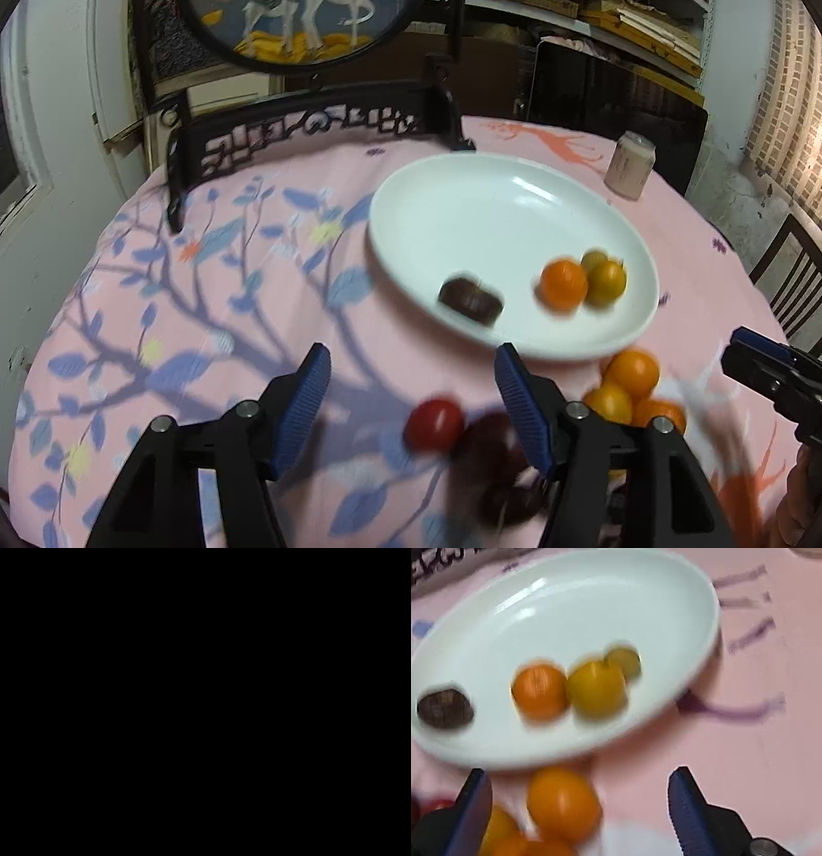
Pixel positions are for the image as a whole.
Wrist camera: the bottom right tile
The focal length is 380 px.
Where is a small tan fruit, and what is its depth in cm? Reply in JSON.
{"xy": [624, 660], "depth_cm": 24.0}
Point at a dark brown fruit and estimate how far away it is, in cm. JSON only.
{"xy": [444, 707], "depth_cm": 25.7}
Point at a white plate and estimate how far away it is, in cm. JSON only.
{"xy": [588, 598], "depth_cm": 35.0}
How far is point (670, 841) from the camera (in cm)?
17.4
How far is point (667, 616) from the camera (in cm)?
29.5
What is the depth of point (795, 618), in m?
0.26
